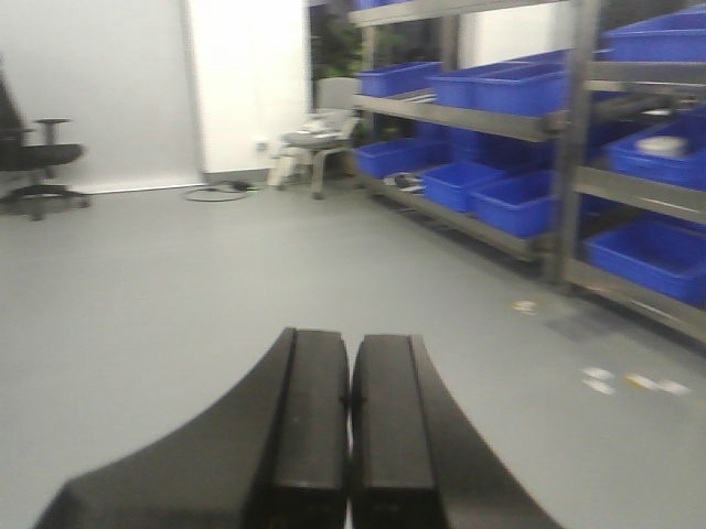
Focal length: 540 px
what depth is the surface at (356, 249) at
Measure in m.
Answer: 2.725
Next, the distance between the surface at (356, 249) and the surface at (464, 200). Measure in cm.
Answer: 57.4
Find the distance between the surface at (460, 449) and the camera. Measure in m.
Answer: 0.082
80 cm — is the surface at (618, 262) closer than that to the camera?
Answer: nope
